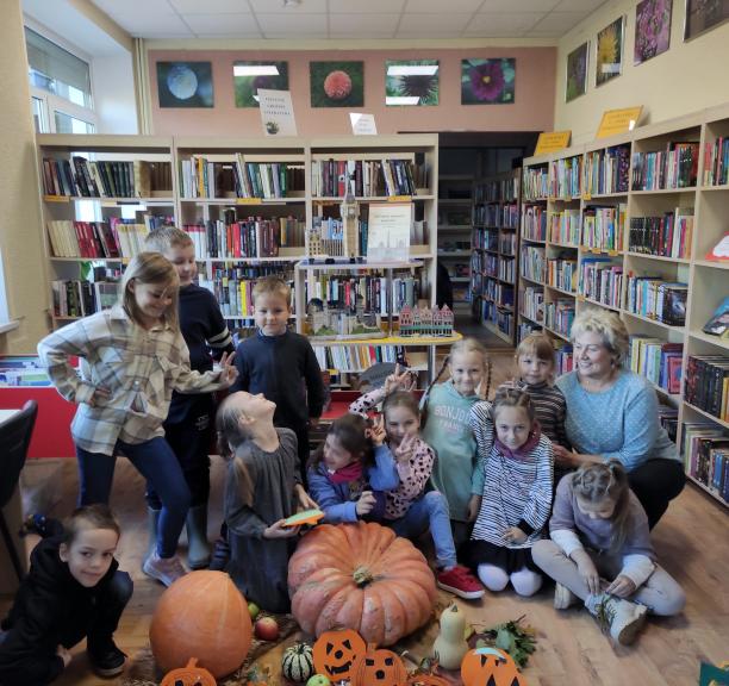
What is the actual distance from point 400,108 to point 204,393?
207 inches

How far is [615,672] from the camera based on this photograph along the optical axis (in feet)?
6.58

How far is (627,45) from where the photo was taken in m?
5.40

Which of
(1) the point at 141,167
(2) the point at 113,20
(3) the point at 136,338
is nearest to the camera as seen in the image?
(3) the point at 136,338

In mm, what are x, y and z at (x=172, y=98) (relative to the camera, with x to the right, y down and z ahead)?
(-2106, -2680, 6910)

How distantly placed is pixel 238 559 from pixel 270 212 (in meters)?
3.32

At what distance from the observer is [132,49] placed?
6750mm

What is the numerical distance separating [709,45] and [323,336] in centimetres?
324

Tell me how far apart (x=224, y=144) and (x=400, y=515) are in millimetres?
3088

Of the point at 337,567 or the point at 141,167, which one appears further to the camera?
the point at 141,167

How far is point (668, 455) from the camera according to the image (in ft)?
9.01

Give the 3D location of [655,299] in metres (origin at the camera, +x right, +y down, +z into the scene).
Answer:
(1.87, -0.28, 4.05)

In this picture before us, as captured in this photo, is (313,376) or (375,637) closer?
(375,637)

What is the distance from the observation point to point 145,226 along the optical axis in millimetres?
4641

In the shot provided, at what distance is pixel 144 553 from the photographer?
2.76 m

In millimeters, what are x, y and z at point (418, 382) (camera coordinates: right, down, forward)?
(365, 268, 4246)

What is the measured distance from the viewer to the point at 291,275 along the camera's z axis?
4.92 meters

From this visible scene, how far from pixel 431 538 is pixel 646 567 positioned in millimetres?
915

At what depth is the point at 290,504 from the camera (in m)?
2.30

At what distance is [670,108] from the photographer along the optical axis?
4738 mm

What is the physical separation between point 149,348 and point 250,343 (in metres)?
0.54

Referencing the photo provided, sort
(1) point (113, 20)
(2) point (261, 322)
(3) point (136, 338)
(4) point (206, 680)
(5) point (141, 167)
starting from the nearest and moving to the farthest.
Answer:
(4) point (206, 680) → (3) point (136, 338) → (2) point (261, 322) → (5) point (141, 167) → (1) point (113, 20)

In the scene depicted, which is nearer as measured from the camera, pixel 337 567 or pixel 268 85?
pixel 337 567
